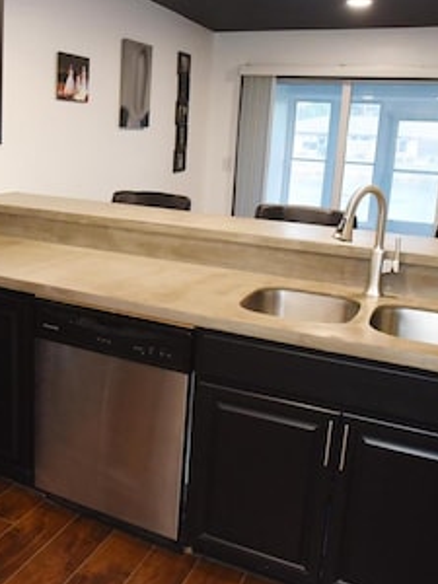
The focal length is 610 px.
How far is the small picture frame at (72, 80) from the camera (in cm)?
375.2
